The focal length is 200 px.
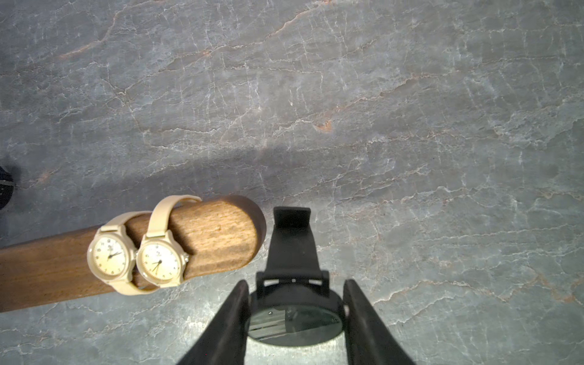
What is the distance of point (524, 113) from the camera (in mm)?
201

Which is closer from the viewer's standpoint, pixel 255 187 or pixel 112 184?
pixel 255 187

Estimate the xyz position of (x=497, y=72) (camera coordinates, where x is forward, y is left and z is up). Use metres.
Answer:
(0.209, -0.209, 0.100)

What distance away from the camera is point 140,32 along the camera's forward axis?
284 millimetres

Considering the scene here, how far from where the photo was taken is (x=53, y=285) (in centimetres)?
15.6

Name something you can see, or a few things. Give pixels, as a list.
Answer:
- black watch [294,321]

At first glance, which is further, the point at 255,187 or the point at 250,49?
the point at 250,49

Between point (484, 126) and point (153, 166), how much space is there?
1.203ft

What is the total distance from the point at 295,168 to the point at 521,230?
218 millimetres

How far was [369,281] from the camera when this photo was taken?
0.199 metres

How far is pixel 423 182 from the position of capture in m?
0.205

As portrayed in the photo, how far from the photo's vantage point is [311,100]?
0.233 meters

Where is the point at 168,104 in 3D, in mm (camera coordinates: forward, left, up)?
(260, 159, 87)

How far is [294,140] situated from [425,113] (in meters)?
0.139

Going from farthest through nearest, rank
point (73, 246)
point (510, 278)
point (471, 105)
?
1. point (471, 105)
2. point (510, 278)
3. point (73, 246)

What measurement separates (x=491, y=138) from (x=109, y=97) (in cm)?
45.5

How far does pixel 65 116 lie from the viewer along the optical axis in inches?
11.09

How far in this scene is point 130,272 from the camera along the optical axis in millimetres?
143
